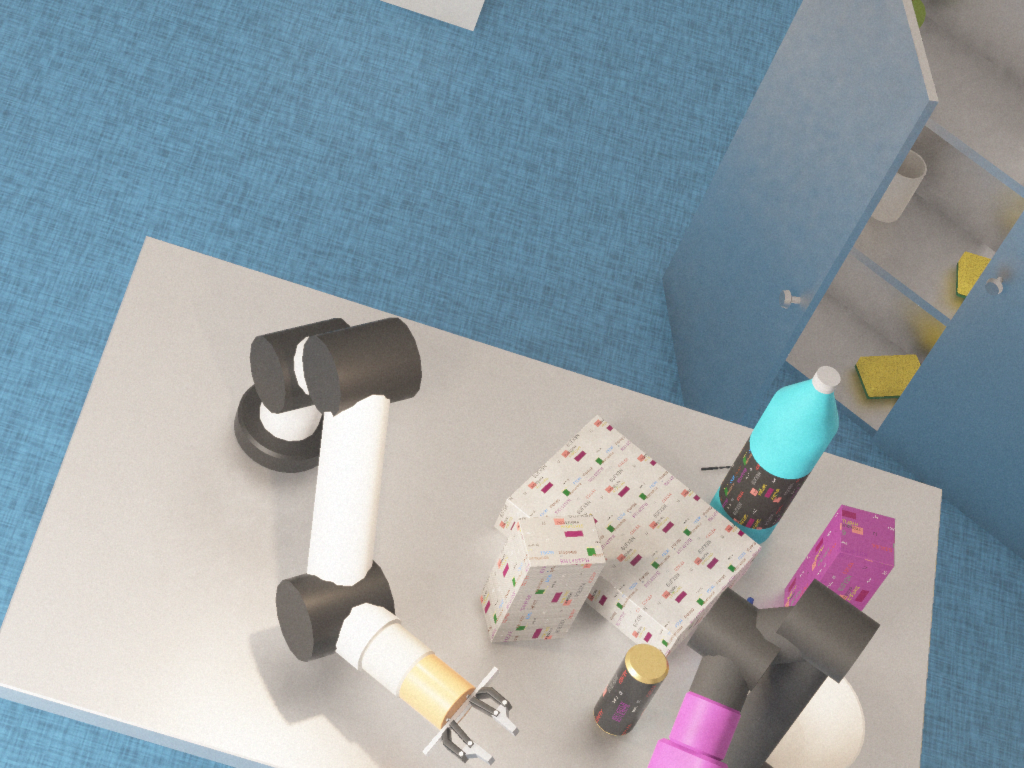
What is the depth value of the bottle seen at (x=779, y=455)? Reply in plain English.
The bottle seen at (x=779, y=455) is at a depth of 3.03 m.

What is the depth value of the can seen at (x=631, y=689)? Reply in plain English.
The can seen at (x=631, y=689) is at a depth of 2.87 m.

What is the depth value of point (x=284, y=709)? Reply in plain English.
Point (x=284, y=709) is at a depth of 2.85 m.

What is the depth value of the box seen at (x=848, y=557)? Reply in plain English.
The box seen at (x=848, y=557) is at a depth of 2.96 m.

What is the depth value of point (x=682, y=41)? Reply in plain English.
Point (x=682, y=41) is at a depth of 4.68 m.

